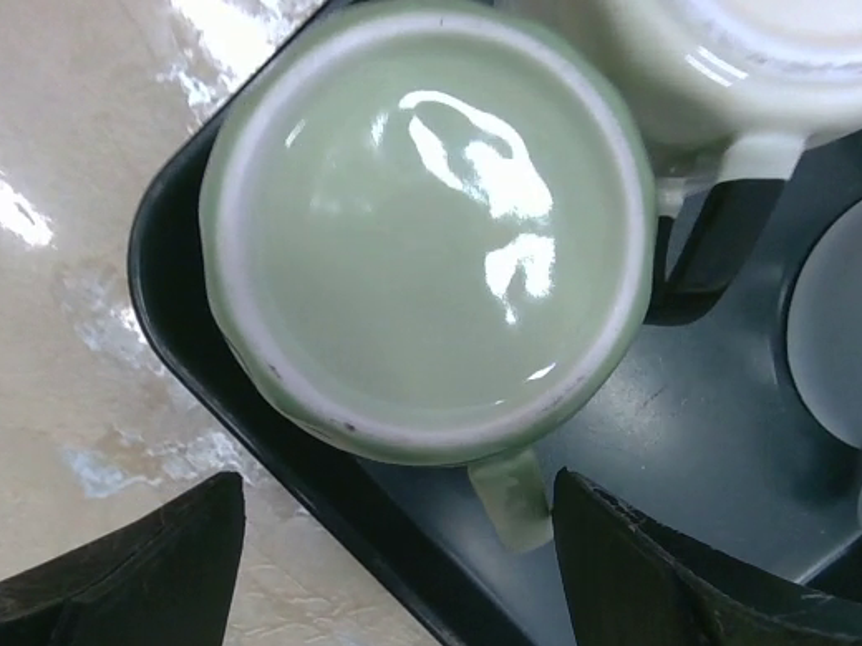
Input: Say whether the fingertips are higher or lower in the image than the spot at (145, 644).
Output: higher
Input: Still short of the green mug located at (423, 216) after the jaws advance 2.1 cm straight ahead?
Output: no
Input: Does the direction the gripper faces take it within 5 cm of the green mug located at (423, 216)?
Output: no
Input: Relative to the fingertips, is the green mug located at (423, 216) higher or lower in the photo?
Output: higher
